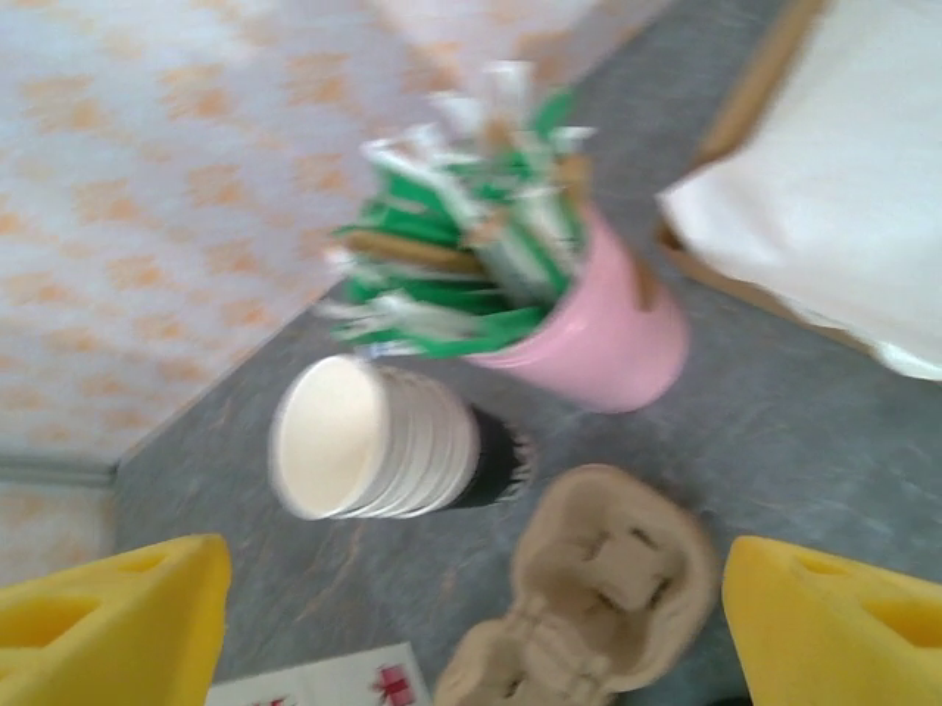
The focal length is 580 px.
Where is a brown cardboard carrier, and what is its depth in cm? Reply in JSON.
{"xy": [613, 567], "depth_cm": 35.9}
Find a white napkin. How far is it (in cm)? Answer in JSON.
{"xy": [822, 214], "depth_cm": 33.4}
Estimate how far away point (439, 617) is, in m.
0.45
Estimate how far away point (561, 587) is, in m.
0.36
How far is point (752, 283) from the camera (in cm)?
32.0
